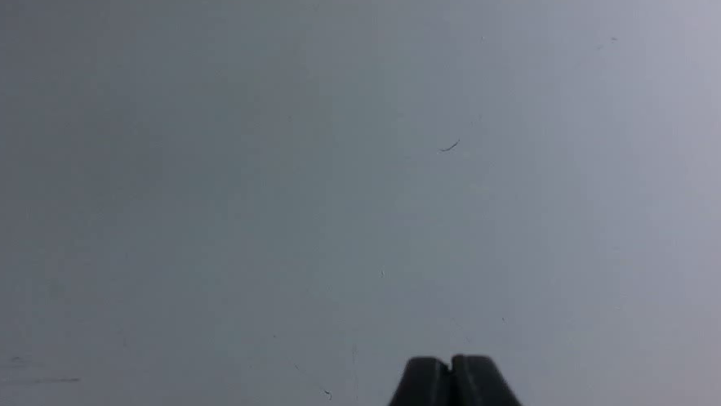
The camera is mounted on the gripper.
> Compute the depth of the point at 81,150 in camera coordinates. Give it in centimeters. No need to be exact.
roughly 34 cm
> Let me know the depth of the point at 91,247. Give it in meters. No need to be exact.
roughly 0.33 m
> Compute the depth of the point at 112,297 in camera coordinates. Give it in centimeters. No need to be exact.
roughly 33 cm
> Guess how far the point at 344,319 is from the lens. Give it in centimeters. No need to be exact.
roughly 33 cm
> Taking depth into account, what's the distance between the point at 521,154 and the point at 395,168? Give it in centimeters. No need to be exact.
roughly 6 cm
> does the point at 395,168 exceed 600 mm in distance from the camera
no
